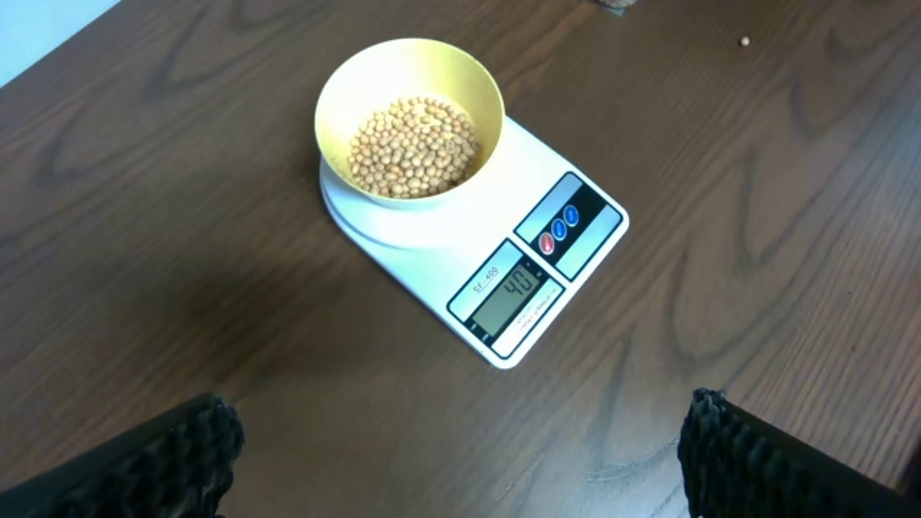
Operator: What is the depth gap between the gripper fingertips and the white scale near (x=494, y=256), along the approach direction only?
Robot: 22.6 cm
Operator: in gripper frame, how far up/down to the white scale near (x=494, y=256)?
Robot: down by 7.1 cm
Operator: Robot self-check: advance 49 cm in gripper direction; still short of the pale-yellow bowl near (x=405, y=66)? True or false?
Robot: false
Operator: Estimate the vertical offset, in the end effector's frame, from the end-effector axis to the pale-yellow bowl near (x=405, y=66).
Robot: up by 5.0 cm
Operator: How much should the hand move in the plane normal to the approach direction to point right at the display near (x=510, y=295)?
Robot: right by 3.2 cm and down by 9.3 cm
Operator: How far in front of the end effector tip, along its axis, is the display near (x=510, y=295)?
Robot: 20.9 cm
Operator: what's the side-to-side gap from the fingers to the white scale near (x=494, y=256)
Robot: right by 2.2 cm
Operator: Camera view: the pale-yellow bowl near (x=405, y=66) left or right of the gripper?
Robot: left
